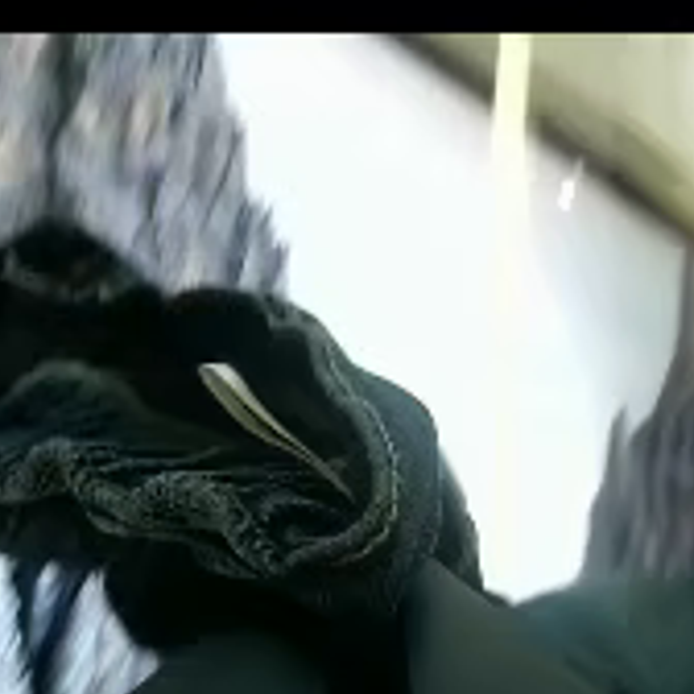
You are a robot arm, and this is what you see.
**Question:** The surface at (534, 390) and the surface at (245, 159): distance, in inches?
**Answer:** 10.1 inches

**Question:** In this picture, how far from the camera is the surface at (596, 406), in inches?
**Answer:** 27.7 inches

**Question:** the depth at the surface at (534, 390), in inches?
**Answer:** 26.8 inches

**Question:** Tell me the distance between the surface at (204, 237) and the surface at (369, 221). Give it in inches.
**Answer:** 5.2 inches

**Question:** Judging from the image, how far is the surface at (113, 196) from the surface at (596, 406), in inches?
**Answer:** 14.9 inches

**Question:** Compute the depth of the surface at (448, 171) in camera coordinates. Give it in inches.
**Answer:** 26.3 inches

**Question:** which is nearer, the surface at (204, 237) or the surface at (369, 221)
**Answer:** The surface at (204, 237)

